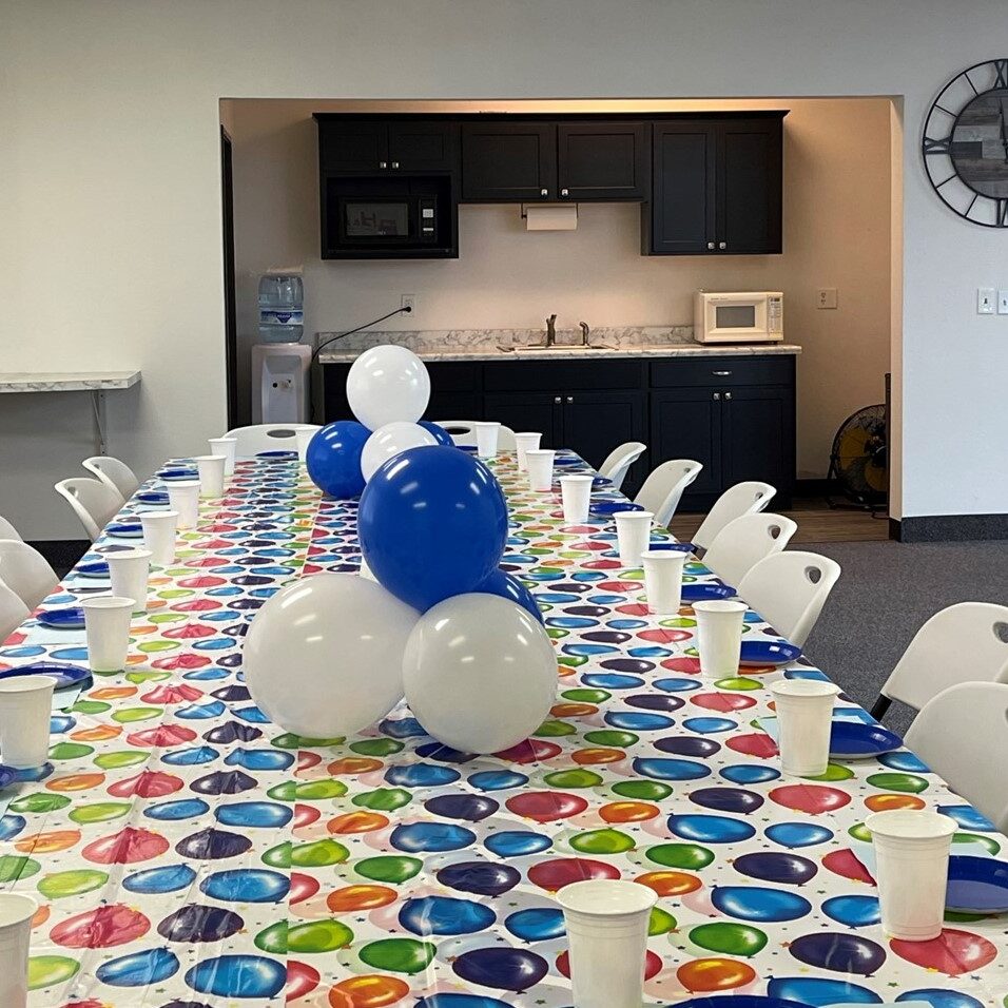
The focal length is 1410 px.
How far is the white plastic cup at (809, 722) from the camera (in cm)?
167.2
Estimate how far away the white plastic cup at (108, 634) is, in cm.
216.6
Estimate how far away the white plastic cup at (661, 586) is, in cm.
250.2
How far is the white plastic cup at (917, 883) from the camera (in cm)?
123.4
